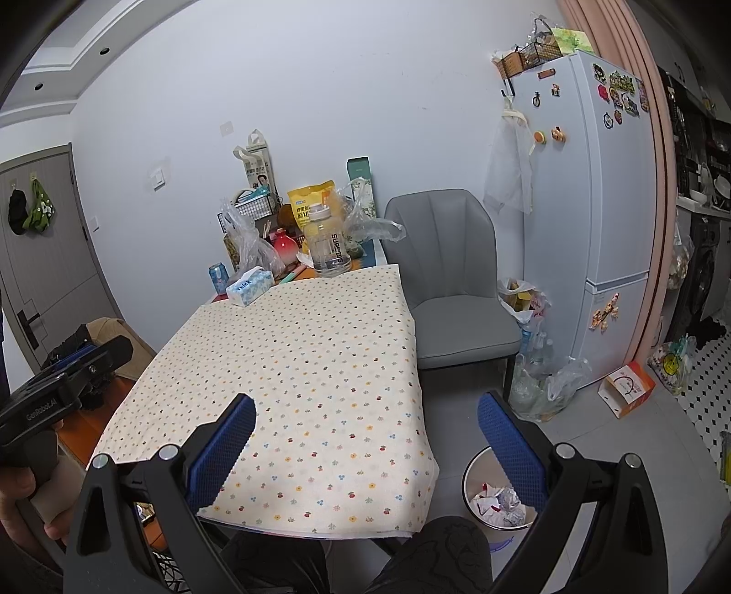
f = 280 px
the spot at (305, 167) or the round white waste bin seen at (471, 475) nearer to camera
round white waste bin seen at (471, 475)
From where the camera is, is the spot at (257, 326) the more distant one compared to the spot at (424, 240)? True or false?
false
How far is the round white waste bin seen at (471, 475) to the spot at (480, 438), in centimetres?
53.0
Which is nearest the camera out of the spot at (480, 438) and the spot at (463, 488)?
spot at (463, 488)
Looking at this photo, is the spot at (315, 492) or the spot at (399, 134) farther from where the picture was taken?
spot at (399, 134)
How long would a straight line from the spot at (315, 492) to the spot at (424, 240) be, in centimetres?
106.2
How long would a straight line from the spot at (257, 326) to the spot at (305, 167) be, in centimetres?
81.5
